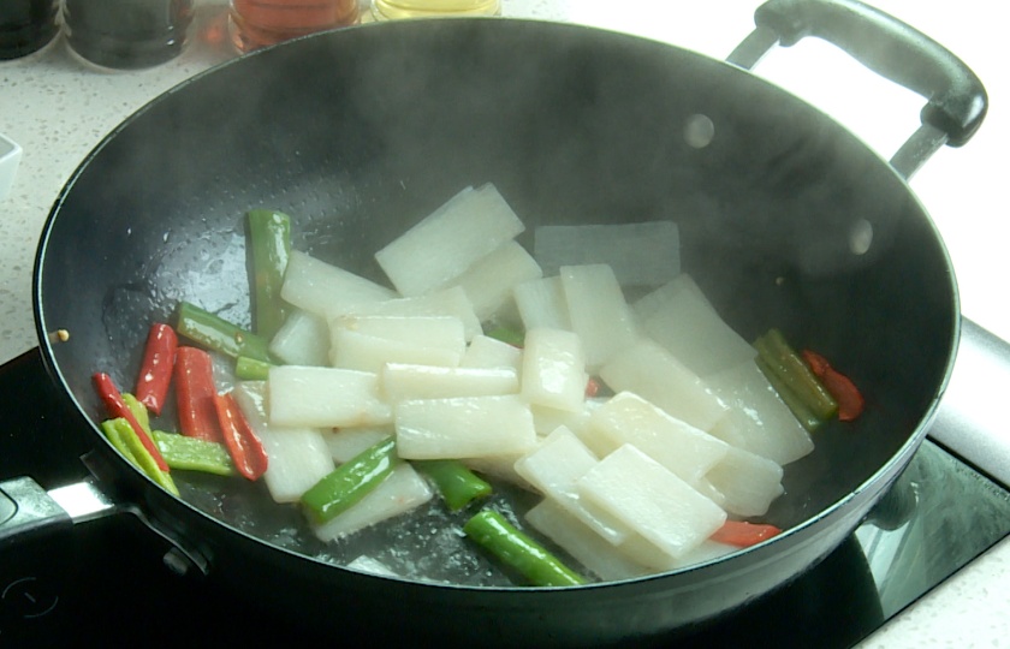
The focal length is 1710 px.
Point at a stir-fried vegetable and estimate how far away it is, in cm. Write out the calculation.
Pixel: (520, 551)
Endpoints: (470, 518), (578, 584)
Apparent size = √((578 - 470)² + (584 - 518)²) = 127 px
Real size ≈ 3.9 cm
Distance = focal length · real size / apparent size = 1710 · 3.9 / 127 = 52.5 cm
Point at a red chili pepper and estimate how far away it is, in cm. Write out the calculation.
Pixel: (125, 412)
Endpoints: (94, 374), (167, 470)
Apparent size = √((167 - 94)² + (470 - 374)²) = 121 px
Real size ≈ 3.9 cm
Distance = focal length · real size / apparent size = 1710 · 3.9 / 121 = 55.1 cm
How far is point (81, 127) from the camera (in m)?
0.657
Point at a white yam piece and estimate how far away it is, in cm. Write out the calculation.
Pixel: (613, 249)
Endpoints: (533, 244), (679, 254)
Apparent size = √((679 - 533)² + (254 - 244)²) = 146 px
Real size ≈ 5.6 cm
Distance = focal length · real size / apparent size = 1710 · 5.6 / 146 = 65.6 cm
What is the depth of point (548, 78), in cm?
64.4
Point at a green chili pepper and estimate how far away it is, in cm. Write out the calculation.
Pixel: (268, 267)
Endpoints: (267, 337), (269, 209)
Apparent size = √((269 - 267)² + (337 - 209)²) = 128 px
Real size ≈ 4.6 cm
Distance = focal length · real size / apparent size = 1710 · 4.6 / 128 = 61.5 cm
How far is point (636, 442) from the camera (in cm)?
56.2
